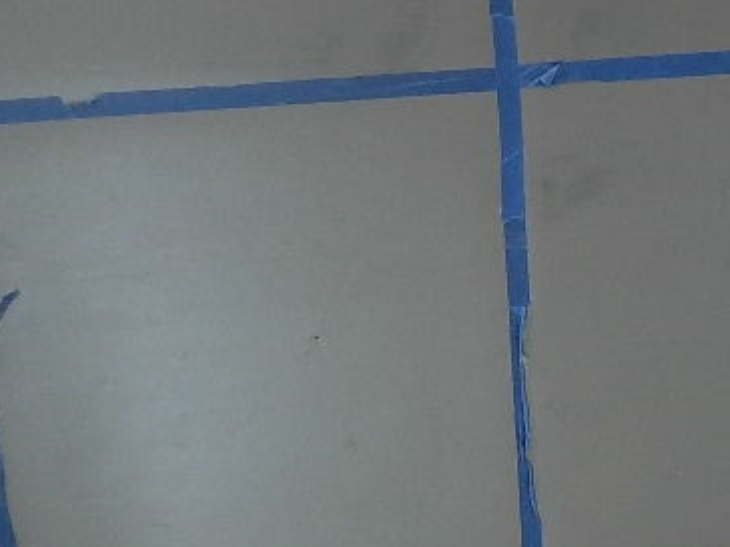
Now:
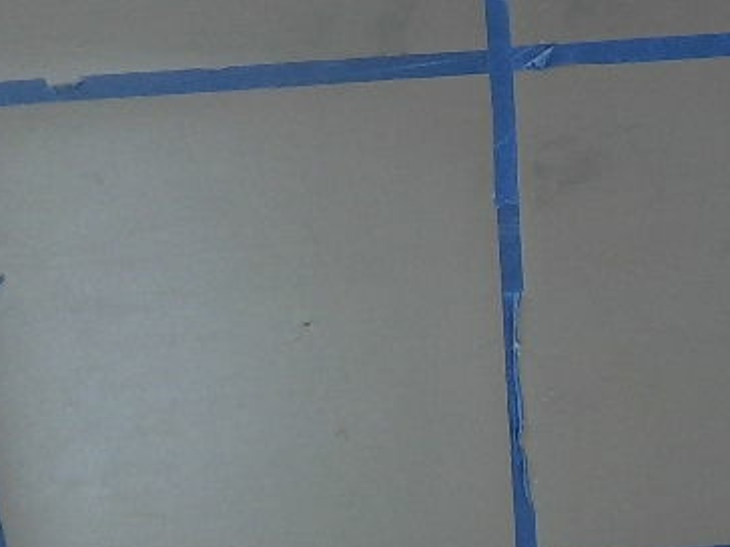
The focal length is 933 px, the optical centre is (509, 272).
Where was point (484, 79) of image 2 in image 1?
[491, 96]
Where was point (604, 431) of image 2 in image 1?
[610, 444]
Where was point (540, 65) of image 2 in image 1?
[547, 82]
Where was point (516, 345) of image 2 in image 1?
[523, 359]
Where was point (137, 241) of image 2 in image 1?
[149, 256]
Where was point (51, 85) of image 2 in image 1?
[66, 102]
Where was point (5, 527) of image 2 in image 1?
[17, 538]
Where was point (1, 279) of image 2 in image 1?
[16, 293]
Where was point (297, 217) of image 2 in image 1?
[307, 232]
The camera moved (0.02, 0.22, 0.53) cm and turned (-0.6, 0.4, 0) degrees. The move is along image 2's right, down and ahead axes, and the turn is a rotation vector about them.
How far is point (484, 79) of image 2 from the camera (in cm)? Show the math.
Same point in image 1: (491, 96)
Lens distortion: small
Without the rotation = (491, 96) rotated by (0.6, -0.4, 0) degrees = (484, 86)
Shift in y = 86 - 79 = 7 px, too small to triangulate
Depth ≈ 40.3 cm
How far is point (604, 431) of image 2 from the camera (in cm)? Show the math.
Same point in image 1: (610, 444)
Lens distortion: small
Without the rotation = (610, 444) rotated by (0.6, -0.4, 0) degrees = (603, 434)
Shift in y = 434 - 431 = 3 px, too small to triangulate
Depth ≈ 44.0 cm
